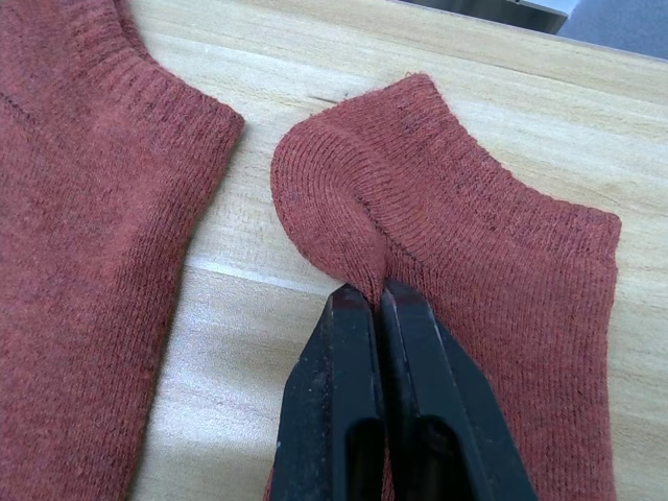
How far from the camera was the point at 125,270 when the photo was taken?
0.320 feet

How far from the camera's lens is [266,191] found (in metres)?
0.116

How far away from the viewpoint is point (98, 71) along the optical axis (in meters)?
0.113

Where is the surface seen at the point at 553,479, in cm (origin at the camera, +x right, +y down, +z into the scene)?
(4.6, 4.8, 8.6)

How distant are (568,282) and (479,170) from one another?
38 millimetres

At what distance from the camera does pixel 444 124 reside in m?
0.113

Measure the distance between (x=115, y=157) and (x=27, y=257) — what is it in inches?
1.27

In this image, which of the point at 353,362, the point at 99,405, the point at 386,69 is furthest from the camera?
the point at 386,69

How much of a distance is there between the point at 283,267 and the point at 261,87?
0.181 feet

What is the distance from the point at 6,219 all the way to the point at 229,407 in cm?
7.1

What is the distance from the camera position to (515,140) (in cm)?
12.4

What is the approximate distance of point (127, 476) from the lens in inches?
3.53

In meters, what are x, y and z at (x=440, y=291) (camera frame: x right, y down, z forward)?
(0.025, 0.010, 0.100)

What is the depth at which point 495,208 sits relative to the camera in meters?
0.114

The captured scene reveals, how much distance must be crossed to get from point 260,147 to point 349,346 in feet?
0.236

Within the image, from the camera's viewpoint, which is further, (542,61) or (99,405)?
(542,61)

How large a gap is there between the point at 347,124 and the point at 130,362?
0.079 meters

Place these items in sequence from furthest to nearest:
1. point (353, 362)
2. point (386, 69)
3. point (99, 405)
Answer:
point (386, 69) > point (99, 405) > point (353, 362)

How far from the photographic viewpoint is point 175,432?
96mm

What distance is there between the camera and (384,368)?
73 mm

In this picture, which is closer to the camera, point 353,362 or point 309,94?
point 353,362

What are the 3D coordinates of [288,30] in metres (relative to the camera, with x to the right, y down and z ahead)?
(-0.015, -0.069, 0.127)

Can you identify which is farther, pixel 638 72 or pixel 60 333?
pixel 638 72
